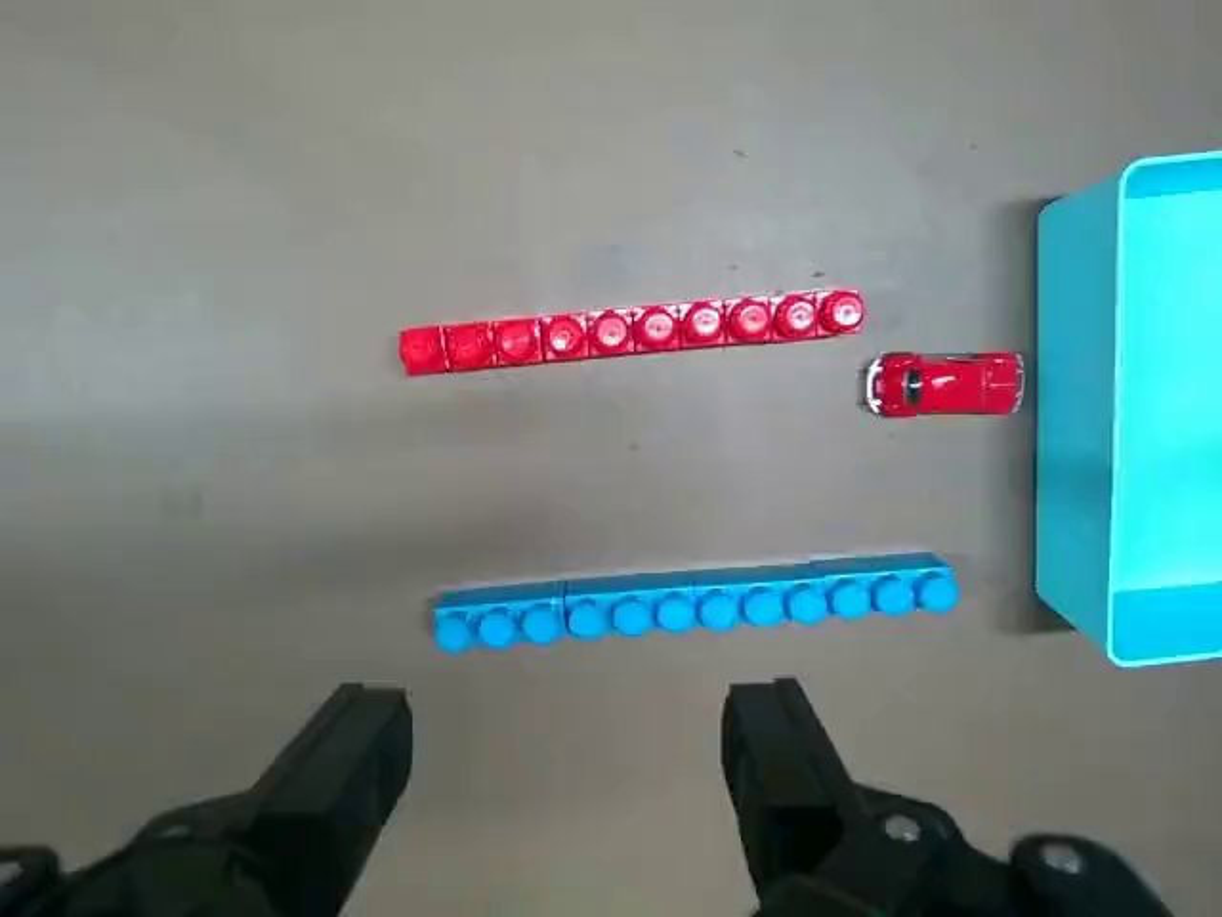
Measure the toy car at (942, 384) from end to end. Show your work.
Real size ≈ 10.7 cm
Edges: (865, 384), (1022, 384)
Size in the image = 1022 - 865 = 157 px
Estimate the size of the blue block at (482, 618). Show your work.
Real size ≈ 8.9 cm
Edges: (436, 622), (562, 612)
Size in the image = √((562 - 436)² + (622 - 612)²) = 126 px
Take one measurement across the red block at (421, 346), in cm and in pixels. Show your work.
Real size ≈ 3.0 cm
Edges: (418, 327), (426, 372)
Size in the image = √((426 - 418)² + (372 - 327)²) = 46 px
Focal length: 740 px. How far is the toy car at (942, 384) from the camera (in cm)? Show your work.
Distance = focal length · real size / size in the image = 740 · 10.7 / 157 = 50.4 cm
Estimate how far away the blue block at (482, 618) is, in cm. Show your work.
Distance = focal length · real size / size in the image = 740 · 8.9 / 126 = 52.3 cm
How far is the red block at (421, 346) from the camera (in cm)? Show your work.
Distance = focal length · real size / size in the image = 740 · 3.0 / 46 = 48.3 cm
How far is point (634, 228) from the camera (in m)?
0.524
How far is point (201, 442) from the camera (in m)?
0.547
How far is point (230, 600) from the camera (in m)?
0.568
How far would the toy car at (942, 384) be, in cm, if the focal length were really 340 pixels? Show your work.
Distance = focal length · real size / size in the image = 340 · 10.7 / 157 = 23.2 cm
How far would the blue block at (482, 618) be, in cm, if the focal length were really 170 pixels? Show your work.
Distance = focal length · real size / size in the image = 170 · 8.9 / 126 = 12.0 cm
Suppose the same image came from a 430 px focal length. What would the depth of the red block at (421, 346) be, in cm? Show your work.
Distance = focal length · real size / size in the image = 430 · 3.0 / 46 = 28.0 cm
